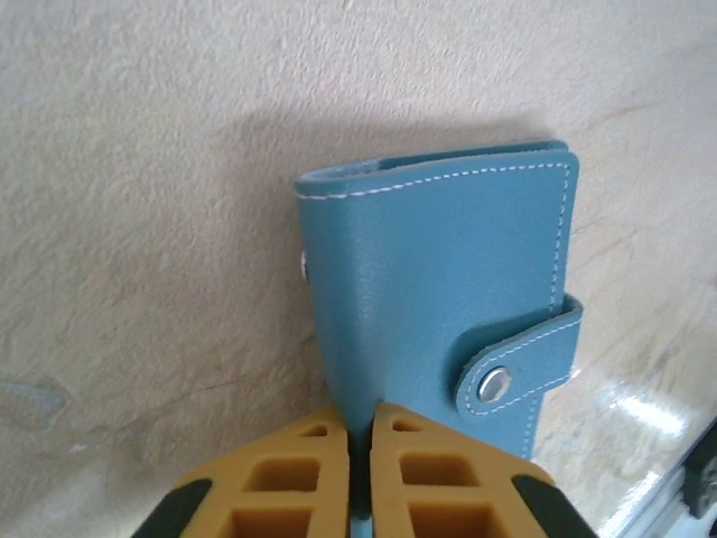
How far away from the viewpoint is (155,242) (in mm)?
71

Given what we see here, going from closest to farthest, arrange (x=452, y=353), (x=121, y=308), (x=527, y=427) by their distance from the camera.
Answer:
(x=121, y=308)
(x=452, y=353)
(x=527, y=427)

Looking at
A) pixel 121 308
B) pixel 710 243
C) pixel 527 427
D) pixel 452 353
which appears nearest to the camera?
pixel 121 308

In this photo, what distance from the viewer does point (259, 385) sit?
0.297 ft

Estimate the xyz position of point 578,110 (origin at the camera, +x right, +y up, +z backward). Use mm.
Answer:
(60, 42, -116)

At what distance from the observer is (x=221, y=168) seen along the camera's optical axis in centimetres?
7.3

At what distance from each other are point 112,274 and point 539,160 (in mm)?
85

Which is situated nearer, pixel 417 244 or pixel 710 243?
pixel 417 244

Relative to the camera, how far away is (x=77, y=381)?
0.235ft

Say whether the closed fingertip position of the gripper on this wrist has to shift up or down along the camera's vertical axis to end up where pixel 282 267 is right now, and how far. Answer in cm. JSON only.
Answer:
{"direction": "up", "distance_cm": 3.4}

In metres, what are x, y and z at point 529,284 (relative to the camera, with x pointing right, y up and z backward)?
(0.041, -0.004, -0.102)

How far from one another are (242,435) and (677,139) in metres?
0.165

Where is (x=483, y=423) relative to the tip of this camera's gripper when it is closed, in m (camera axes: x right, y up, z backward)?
(0.031, -0.004, -0.014)

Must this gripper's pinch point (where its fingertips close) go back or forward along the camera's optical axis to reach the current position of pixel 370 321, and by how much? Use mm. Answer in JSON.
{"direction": "back", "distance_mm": 17}

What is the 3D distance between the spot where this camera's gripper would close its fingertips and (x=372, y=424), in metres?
0.011

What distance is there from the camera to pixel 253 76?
7.1 centimetres

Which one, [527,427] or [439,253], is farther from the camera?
[527,427]

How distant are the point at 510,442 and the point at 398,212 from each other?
0.265 feet

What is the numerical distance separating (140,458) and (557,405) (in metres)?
0.141

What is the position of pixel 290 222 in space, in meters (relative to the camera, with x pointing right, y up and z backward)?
(-0.012, 0.008, -0.083)

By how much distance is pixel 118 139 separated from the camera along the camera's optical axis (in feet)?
0.211

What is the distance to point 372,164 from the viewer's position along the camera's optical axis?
0.083 meters

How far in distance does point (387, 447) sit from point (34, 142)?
0.069 meters

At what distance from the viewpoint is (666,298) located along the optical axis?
182 millimetres

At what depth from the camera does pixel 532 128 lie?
0.109m

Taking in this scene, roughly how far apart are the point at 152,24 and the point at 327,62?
28 millimetres

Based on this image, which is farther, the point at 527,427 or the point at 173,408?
the point at 527,427
